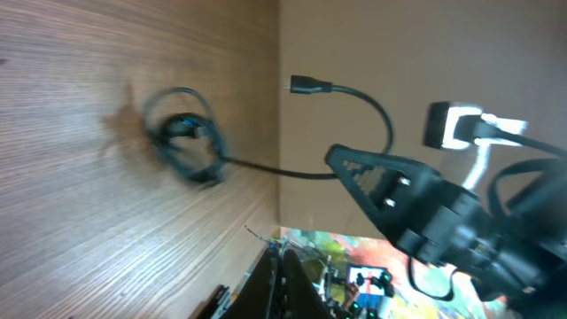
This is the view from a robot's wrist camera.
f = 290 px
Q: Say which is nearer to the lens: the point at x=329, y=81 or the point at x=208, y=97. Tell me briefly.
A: The point at x=208, y=97 is closer to the camera.
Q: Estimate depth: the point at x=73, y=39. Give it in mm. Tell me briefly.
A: 273 mm from the camera.
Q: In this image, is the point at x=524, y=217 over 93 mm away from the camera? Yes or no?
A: yes
